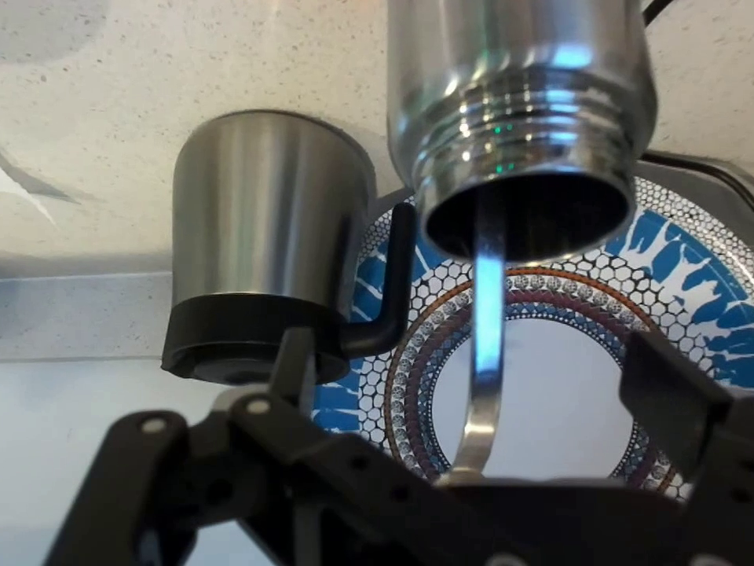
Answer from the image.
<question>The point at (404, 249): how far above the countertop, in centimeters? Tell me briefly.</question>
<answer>It's 9.2 centimetres up.</answer>
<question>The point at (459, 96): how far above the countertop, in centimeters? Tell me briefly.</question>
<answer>Its height is 18.0 centimetres.</answer>
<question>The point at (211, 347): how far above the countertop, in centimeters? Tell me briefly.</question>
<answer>Its height is 17.1 centimetres.</answer>
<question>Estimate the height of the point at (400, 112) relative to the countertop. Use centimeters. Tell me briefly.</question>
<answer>It's 17.2 centimetres up.</answer>
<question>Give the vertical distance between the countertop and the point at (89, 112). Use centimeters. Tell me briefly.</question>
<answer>It's 0.0 centimetres up.</answer>
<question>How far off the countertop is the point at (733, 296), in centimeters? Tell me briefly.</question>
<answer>Its height is 10.6 centimetres.</answer>
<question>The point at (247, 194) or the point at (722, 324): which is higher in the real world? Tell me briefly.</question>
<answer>It's the point at (722, 324).</answer>
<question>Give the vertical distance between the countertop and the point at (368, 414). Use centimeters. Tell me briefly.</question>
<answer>Its height is 18.4 centimetres.</answer>
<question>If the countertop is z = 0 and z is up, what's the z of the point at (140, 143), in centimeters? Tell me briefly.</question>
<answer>It's 0.0 centimetres up.</answer>
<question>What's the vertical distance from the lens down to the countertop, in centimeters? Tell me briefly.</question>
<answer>The camera is at 27.7 centimetres.</answer>
